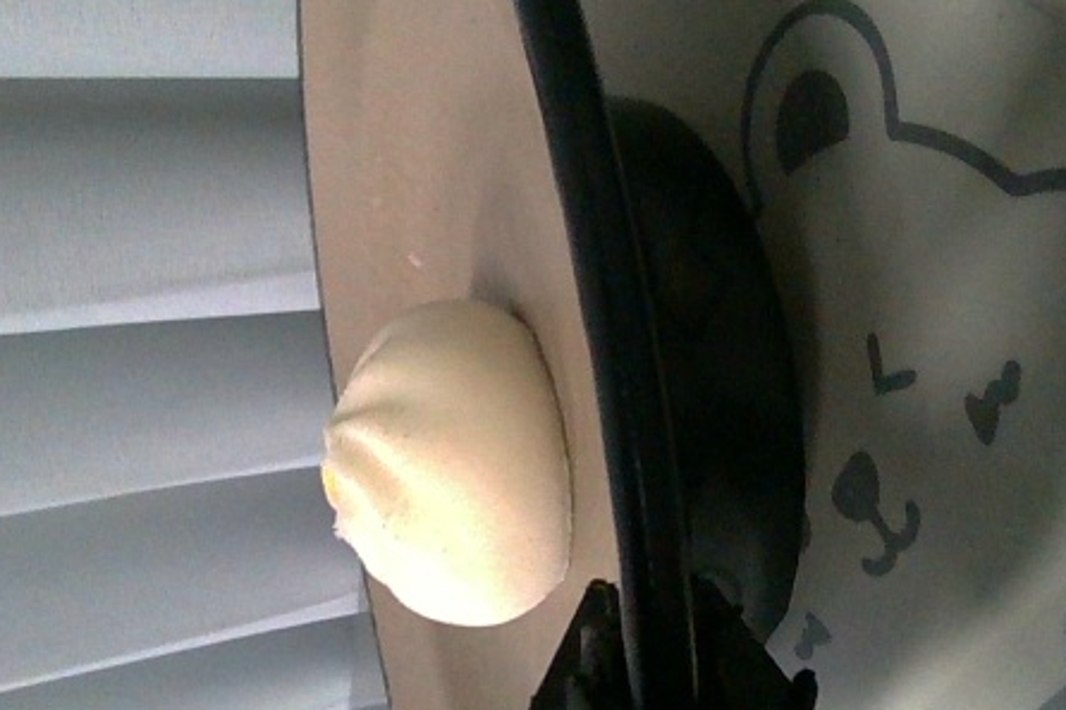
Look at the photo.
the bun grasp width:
1.7 in
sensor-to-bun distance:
6.1 in
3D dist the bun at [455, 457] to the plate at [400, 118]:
3.3 in
